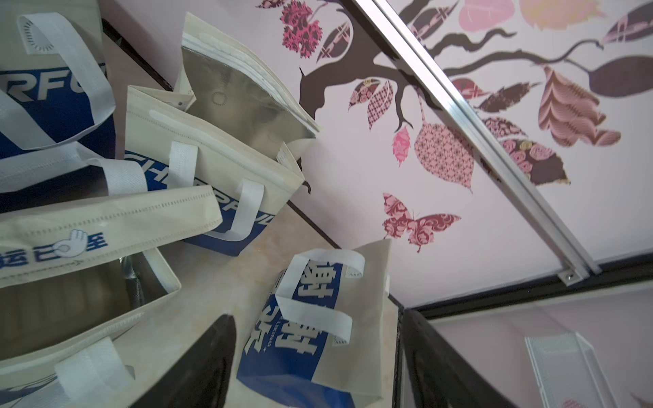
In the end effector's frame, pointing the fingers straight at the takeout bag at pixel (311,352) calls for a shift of 1.0 centimeters to the left and 20.0 centimeters down.
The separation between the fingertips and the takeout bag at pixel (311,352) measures 22.9 centimeters.
